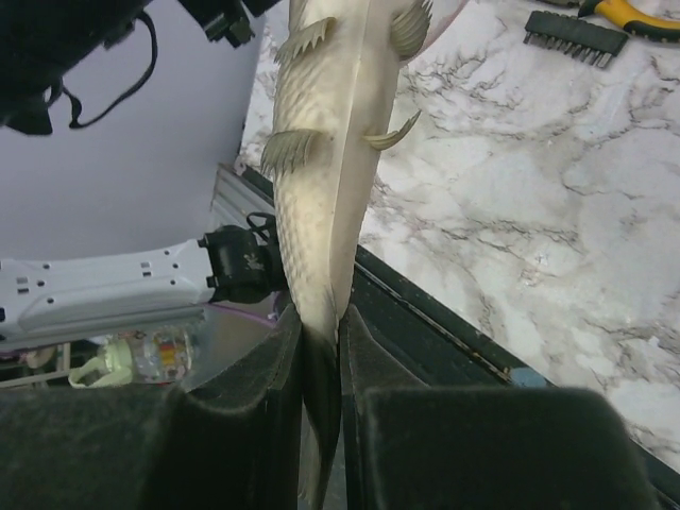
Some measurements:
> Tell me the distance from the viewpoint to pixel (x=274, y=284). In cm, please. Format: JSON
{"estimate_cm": 53.7}
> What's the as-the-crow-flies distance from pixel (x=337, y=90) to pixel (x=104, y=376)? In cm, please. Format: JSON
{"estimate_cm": 81.0}
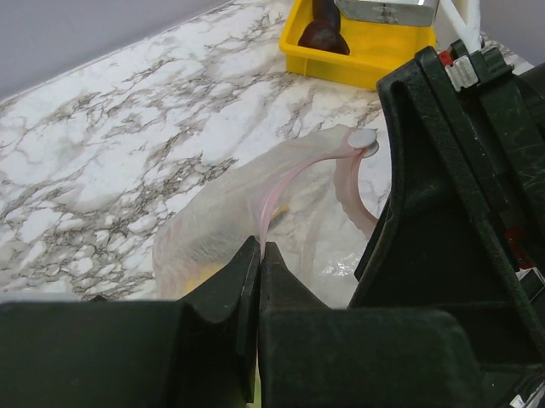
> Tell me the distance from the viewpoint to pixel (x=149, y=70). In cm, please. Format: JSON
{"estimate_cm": 59.0}
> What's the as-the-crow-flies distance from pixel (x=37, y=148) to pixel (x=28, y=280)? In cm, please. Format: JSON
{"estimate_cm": 21.5}
